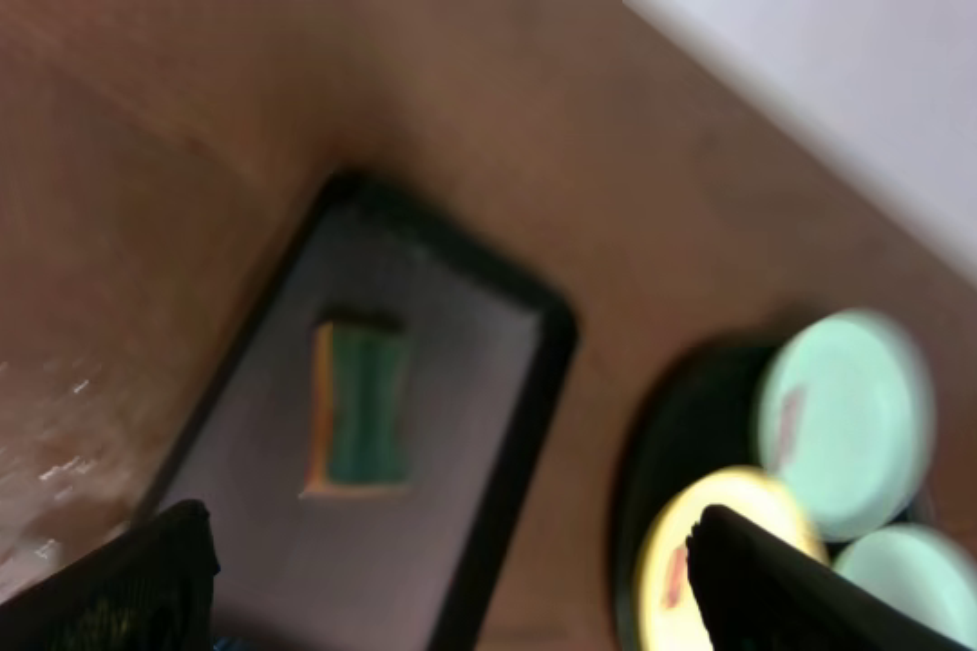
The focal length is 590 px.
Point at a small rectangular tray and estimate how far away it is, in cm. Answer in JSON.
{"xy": [359, 575], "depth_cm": 33.0}
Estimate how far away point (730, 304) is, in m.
0.505
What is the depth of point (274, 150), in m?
0.363
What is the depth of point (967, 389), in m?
0.633
